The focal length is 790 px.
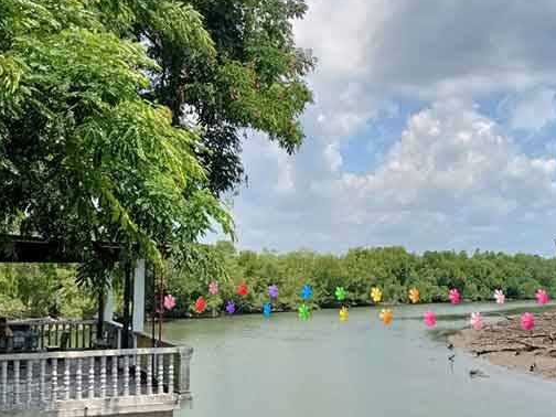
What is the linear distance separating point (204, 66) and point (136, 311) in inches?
170

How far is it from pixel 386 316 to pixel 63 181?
107 ft

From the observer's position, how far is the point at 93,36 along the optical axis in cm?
718

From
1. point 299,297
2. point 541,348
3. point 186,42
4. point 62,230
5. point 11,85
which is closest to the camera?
point 11,85

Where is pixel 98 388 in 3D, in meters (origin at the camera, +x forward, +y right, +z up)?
(8.91, -1.95, -1.98)

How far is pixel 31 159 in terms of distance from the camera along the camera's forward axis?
7817 millimetres

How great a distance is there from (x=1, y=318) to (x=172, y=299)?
37.8 m

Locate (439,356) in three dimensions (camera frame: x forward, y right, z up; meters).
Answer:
(40.35, 8.36, -7.68)

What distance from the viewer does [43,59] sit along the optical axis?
281 inches

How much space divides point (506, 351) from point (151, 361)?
115ft

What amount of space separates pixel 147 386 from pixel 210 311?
5202cm

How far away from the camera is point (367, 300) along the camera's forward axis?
78658 millimetres

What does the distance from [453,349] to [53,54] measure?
3913 cm

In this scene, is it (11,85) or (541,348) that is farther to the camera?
(541,348)

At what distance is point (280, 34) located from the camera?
14911mm

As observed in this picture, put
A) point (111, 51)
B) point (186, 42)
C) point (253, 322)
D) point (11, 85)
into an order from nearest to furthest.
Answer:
point (11, 85)
point (111, 51)
point (186, 42)
point (253, 322)

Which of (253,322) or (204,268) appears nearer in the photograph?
(204,268)

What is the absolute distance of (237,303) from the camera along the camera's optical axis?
64.8 m

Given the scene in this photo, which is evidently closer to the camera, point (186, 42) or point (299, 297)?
point (186, 42)

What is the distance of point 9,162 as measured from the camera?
748 cm

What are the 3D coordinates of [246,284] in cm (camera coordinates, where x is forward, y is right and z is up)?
(6480, -248, -614)

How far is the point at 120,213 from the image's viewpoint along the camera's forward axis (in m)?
7.73

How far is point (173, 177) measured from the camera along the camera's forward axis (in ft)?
28.1
